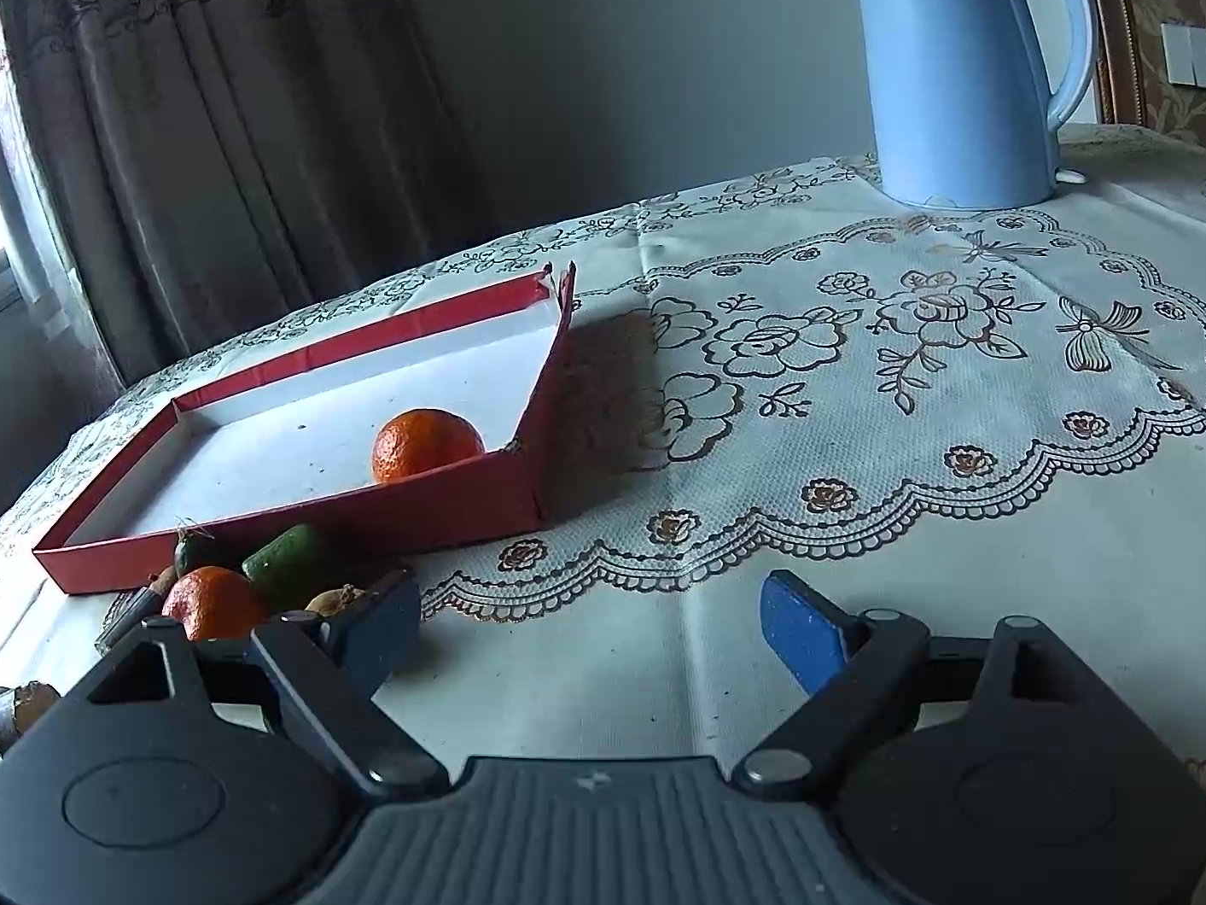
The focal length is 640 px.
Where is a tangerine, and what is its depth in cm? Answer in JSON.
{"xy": [419, 441], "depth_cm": 21.9}
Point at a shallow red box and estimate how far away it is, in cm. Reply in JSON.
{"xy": [263, 449], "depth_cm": 35.0}
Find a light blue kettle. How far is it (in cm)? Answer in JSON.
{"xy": [970, 118], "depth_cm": 34.7}
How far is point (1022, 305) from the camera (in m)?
0.249
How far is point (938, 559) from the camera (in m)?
0.158
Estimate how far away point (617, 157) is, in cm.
111.9
